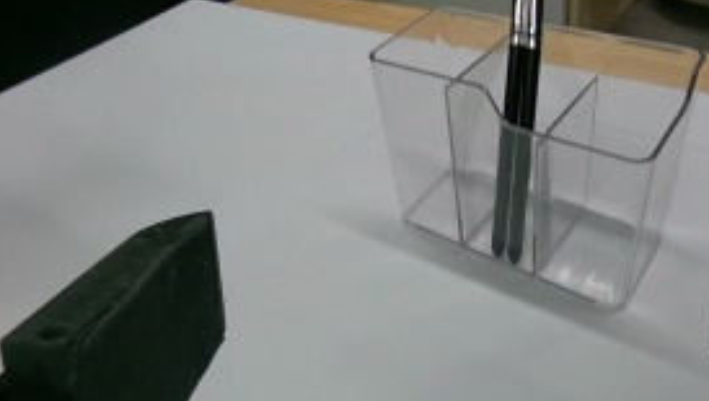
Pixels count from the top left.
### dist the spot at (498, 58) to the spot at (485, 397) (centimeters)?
14.7 cm

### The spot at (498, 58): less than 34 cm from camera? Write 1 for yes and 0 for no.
1

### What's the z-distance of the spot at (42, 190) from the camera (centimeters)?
40.9 cm

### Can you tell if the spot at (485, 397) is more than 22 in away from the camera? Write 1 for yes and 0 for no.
0

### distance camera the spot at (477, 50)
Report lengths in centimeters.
27.6 cm

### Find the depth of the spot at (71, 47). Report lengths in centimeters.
133.2 cm

